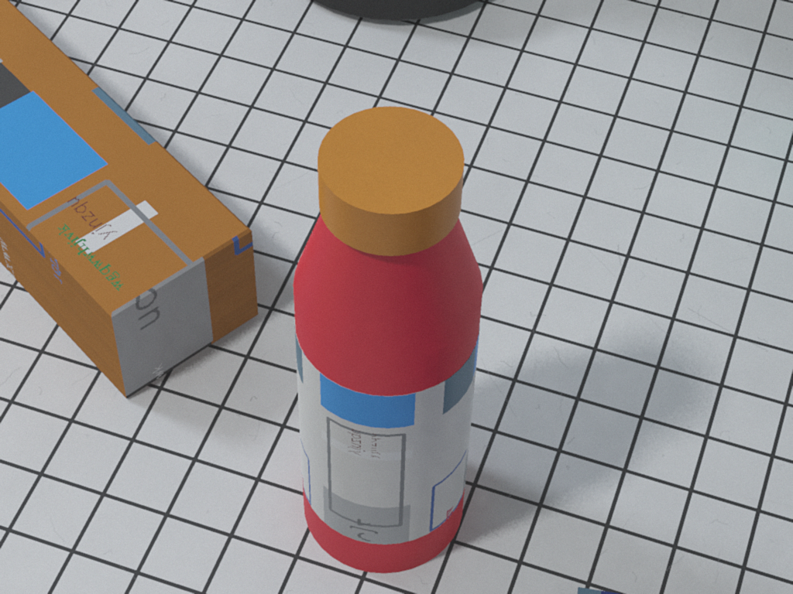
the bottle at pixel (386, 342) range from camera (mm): 363
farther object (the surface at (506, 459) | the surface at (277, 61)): surface at (277, 61)
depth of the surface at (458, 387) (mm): 386
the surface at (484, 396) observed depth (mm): 474
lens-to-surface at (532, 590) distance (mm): 436
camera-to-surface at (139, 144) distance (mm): 478
